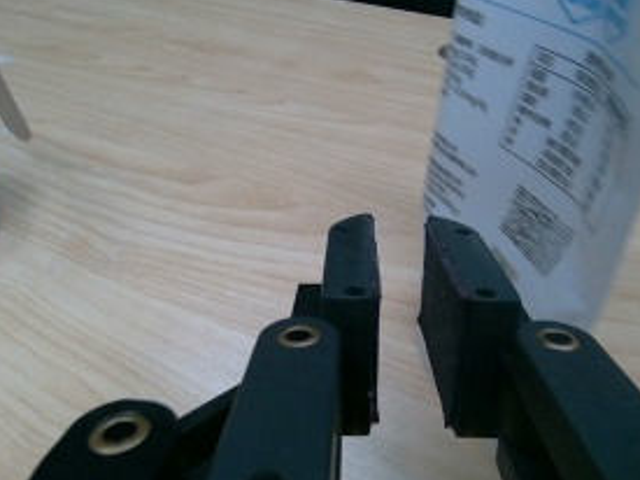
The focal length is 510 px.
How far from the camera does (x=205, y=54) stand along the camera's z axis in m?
0.411

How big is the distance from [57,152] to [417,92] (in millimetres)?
235

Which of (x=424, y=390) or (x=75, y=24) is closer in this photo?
(x=424, y=390)

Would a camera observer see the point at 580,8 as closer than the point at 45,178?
Yes

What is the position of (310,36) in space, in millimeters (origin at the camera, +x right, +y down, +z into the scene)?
(-7, -179, 446)

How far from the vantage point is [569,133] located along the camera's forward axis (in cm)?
11.1

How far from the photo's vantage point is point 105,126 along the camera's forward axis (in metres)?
0.324

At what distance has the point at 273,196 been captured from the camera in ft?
0.870

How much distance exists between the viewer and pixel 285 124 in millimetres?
325

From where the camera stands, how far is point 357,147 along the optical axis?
301 mm

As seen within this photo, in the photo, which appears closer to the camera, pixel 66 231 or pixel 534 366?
pixel 534 366

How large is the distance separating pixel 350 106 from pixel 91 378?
235 mm

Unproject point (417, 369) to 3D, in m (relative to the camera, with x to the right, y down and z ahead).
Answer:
(0.036, 0.047, 0.183)

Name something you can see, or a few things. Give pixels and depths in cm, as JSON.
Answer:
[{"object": "bag", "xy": [566, 126], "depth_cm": 11.1}]

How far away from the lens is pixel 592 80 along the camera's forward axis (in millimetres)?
103

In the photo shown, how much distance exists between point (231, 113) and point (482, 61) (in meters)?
0.232

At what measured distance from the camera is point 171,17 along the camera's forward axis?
1.582 ft

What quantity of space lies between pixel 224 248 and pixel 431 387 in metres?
0.113
